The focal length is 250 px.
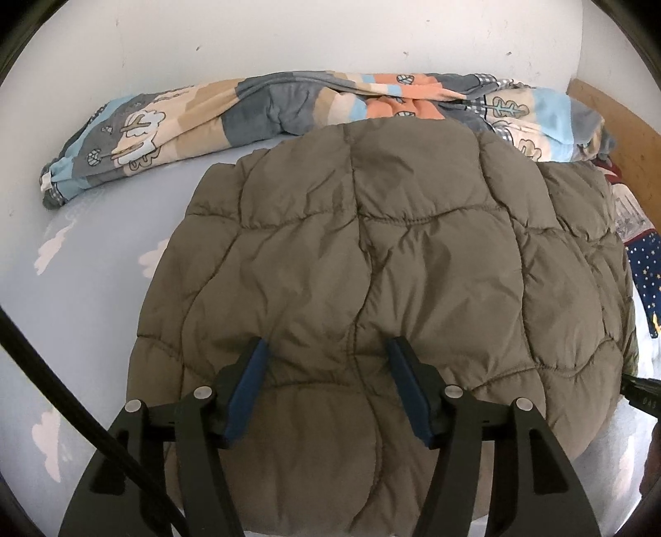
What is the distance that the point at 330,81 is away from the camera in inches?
15.18

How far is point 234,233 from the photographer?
153mm

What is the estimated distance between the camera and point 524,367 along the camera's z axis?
9.3cm

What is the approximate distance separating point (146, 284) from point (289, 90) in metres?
0.401

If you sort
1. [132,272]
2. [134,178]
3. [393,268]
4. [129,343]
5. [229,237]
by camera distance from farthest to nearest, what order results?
[134,178] → [132,272] → [129,343] → [229,237] → [393,268]

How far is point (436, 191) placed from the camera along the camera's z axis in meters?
0.128

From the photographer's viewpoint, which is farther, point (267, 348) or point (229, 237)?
point (229, 237)

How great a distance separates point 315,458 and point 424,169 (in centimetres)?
15.7

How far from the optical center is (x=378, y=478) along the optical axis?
7.8cm

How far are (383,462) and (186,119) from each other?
0.559m

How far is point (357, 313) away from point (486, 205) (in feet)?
0.328

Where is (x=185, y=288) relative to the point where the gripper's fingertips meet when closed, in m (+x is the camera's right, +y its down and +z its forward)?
(-0.084, -0.027, 0.003)

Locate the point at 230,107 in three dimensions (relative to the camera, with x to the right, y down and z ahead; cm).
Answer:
(-18.4, -31.8, 37.7)

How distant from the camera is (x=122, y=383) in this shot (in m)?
0.164

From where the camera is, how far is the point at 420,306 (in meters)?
0.108

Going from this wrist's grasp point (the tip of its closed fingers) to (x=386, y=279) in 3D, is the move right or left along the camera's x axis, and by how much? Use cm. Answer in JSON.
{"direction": "right", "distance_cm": 2.7}

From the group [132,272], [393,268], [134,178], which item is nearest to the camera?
[393,268]

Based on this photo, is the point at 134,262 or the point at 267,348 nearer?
the point at 267,348

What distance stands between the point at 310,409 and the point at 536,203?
0.199 meters

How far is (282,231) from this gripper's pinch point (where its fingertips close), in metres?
0.065

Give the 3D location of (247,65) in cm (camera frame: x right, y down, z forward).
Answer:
(-27.7, -72.2, 61.7)

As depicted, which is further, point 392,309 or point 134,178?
point 134,178

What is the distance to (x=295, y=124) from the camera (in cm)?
42.5

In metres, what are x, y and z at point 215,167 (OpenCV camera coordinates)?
(-0.098, -0.095, 0.192)

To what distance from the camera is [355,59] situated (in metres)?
0.624

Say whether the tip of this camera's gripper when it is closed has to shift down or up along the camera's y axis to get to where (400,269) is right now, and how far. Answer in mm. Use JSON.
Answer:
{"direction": "up", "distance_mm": 38}

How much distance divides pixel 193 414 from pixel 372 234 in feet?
0.359
